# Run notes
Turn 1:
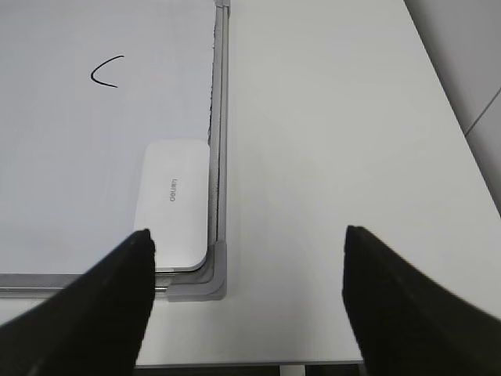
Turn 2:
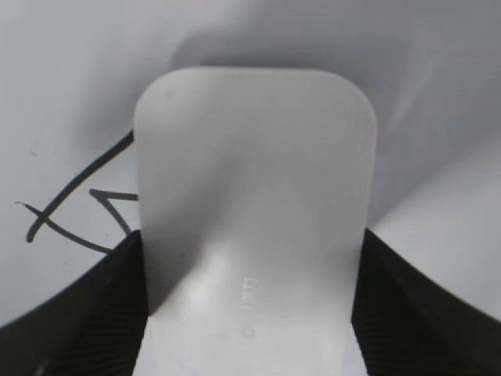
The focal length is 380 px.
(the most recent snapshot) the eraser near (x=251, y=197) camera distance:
10 centimetres.
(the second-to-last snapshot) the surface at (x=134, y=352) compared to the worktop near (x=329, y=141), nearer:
The surface at (x=134, y=352).
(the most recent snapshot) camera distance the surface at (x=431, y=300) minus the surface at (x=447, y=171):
-7 centimetres.
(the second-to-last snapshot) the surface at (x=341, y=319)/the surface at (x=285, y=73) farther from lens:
The surface at (x=285, y=73).
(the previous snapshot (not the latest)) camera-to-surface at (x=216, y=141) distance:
40 centimetres.
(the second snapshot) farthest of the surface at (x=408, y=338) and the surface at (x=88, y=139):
The surface at (x=88, y=139).
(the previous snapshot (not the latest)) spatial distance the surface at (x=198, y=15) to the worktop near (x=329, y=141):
26 centimetres.
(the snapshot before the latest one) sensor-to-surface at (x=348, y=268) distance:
11 centimetres.
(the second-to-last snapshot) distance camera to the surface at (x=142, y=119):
42 centimetres.
